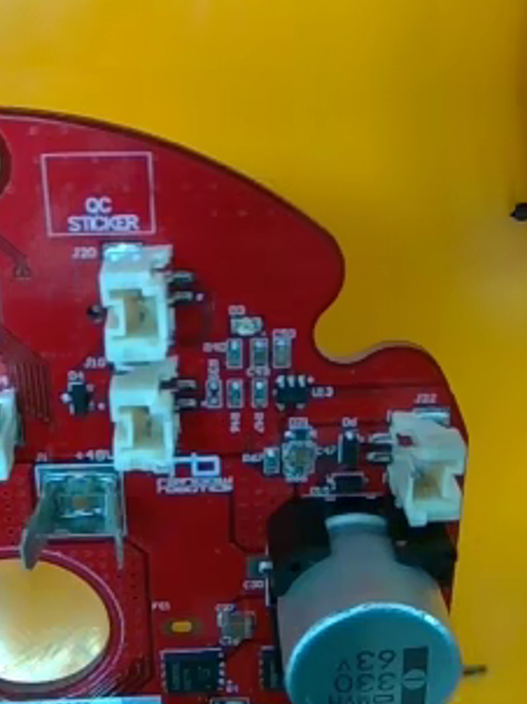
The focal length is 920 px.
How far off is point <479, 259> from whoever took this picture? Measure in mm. 143
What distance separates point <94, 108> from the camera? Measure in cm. 12.7
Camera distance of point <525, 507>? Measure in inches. 6.3
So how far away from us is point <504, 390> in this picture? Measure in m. 0.152
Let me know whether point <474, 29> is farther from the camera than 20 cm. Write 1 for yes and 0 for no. 0
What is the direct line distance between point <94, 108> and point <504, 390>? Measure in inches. 3.1
